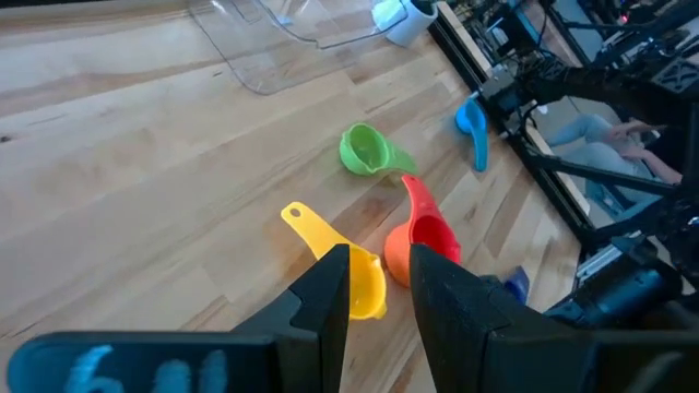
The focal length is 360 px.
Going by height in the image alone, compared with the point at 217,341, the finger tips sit higher.
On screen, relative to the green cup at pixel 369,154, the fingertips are lower.
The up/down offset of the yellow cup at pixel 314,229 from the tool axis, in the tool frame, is 9.2 centimetres down.
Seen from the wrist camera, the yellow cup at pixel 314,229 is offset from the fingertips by 4.8 centimetres to the left.
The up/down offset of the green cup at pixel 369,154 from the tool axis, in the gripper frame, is 4.9 centimetres down.
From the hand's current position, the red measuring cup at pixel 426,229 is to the right.
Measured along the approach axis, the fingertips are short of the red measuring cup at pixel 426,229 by 28.0 centimetres.
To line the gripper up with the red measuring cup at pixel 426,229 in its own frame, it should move 7.6 centimetres to the right and 11.8 centimetres down.
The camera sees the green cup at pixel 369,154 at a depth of 47.3 centimetres.
